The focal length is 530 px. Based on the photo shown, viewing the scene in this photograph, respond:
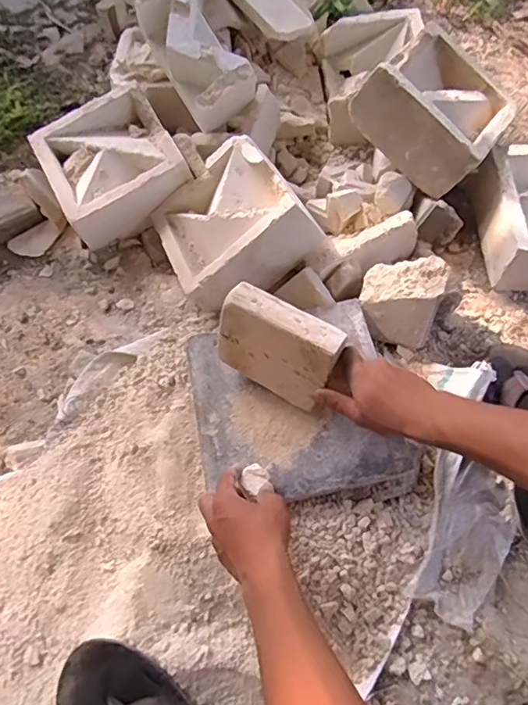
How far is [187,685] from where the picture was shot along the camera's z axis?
0.539 meters

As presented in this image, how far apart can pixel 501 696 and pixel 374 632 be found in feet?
0.488

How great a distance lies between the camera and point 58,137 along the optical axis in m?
0.858

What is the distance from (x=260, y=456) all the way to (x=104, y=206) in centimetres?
45.0

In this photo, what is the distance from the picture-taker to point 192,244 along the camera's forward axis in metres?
0.818

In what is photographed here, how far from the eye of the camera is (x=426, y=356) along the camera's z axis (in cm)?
76.3

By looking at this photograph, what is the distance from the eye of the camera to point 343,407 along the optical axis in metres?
0.591

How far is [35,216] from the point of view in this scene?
0.880 metres

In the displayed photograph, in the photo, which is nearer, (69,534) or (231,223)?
(69,534)

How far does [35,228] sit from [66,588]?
57.2 cm

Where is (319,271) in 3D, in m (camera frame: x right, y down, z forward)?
(0.079, -0.115, 0.757)

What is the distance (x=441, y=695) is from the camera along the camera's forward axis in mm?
581

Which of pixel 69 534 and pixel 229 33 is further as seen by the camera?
pixel 229 33

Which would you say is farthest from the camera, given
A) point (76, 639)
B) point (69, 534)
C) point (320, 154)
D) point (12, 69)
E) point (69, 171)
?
point (12, 69)

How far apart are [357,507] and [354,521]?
1.7 cm

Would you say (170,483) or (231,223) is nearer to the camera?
(170,483)

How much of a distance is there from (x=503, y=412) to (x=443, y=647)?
325 millimetres

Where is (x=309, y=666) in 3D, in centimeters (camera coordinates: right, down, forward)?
(3.1, 21.3, 35.8)

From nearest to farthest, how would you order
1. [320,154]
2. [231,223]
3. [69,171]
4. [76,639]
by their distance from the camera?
[76,639]
[231,223]
[69,171]
[320,154]

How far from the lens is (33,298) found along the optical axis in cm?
84.6

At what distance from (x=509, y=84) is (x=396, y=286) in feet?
1.826

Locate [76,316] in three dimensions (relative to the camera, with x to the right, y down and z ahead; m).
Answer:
(-0.290, -0.055, 0.820)

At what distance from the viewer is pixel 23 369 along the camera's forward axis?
0.795 meters
